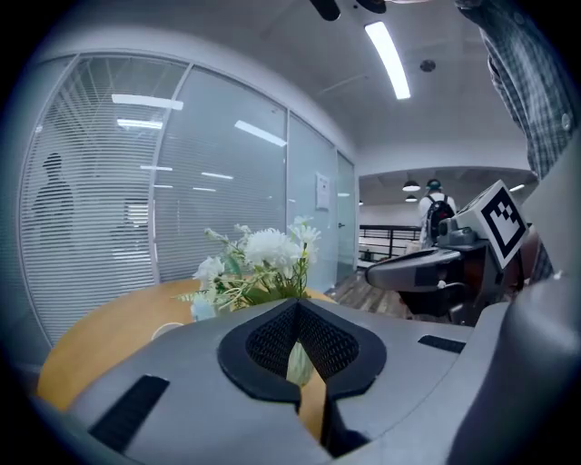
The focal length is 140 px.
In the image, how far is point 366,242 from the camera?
3.130m

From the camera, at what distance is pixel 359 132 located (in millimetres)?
2573

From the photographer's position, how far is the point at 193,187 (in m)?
0.750

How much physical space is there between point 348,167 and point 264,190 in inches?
81.43

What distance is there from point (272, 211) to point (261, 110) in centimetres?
100.3

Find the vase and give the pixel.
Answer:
(298, 363)

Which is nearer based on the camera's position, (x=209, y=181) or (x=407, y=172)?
(x=209, y=181)

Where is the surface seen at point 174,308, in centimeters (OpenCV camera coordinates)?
(-44.4, 29.1, 38.1)

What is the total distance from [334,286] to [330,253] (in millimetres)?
571

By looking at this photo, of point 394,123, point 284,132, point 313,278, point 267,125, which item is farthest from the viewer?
point 394,123

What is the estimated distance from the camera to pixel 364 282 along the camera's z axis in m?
2.131

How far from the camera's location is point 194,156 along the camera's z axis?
2.387 feet

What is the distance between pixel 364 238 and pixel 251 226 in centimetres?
295.9

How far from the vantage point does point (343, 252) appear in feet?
7.670

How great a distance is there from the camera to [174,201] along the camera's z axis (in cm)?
67.4

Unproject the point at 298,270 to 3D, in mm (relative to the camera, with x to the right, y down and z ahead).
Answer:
(7, 49, 167)

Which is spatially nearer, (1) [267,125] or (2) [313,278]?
(1) [267,125]

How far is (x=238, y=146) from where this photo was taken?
94.2 cm
